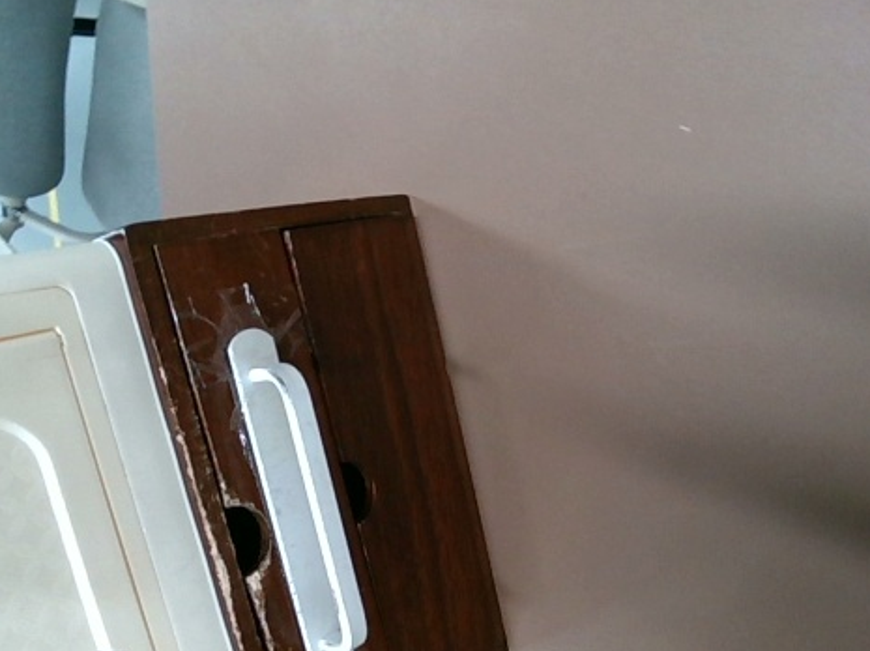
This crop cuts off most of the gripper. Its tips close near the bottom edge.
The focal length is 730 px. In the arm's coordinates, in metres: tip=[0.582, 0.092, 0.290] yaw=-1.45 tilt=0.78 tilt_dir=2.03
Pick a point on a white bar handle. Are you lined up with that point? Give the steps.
White bar handle: at (281, 416)
Where the gripper would land if lowered straight down: (764, 333)
Gap right in the picture: about -0.196 m
Gap up in the picture: about -0.051 m
Picture right, in the arm's axes = (cos(yaw), sin(yaw)) = (cos(-1.45), sin(-1.45)) = (0.121, -0.993)
Picture up, in the arm's axes = (-sin(yaw), cos(yaw)) = (0.993, 0.121)
Move = gap right * picture right + gap up * picture up = -0.196 * (0.121, -0.993) + (-0.051) * (0.993, 0.121) = (-0.074, 0.188) m
Target = tip + move = (0.582, 0.092) + (-0.074, 0.188) = (0.508, 0.280) m
Length of the move = sqrt((-0.074)^2 + 0.188^2) = 0.202 m
Lined up (within 0.02 m)? 0.202 >= 0.02, so no
